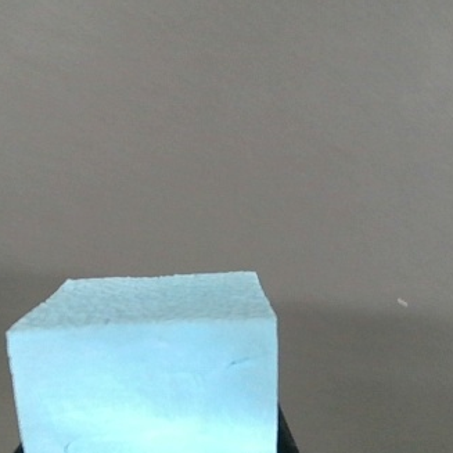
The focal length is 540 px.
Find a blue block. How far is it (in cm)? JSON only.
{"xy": [147, 376], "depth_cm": 11.5}
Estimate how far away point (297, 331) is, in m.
0.358
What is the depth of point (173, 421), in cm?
11.7
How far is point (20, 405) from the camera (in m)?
0.117
